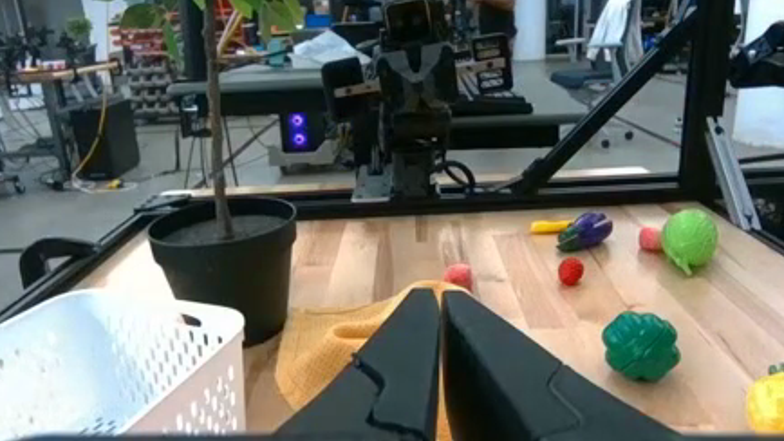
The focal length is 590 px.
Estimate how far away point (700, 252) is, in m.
0.574
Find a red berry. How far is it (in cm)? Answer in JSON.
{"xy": [569, 266], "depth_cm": 57.3}
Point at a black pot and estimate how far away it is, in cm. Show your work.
Position in the image: (224, 272)
Endpoints: (165, 271), (289, 271)
Size in pixels = 289 - 165 = 124 px
Physical size ≈ 10.1 cm
Distance from the camera = focal length * physical size / size in pixels = 590 * 10.1 / 124 = 48.1 cm
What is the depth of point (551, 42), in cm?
468.7
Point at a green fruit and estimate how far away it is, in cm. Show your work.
Position in the image: (690, 230)
Endpoints: (670, 218), (711, 259)
Size in pixels = sqrt((711 - 670)^2 + (259 - 218)^2) = 58 px
Physical size ≈ 5.5 cm
Distance from the camera = focal length * physical size / size in pixels = 590 * 5.5 / 58 = 55.9 cm
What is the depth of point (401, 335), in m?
0.084
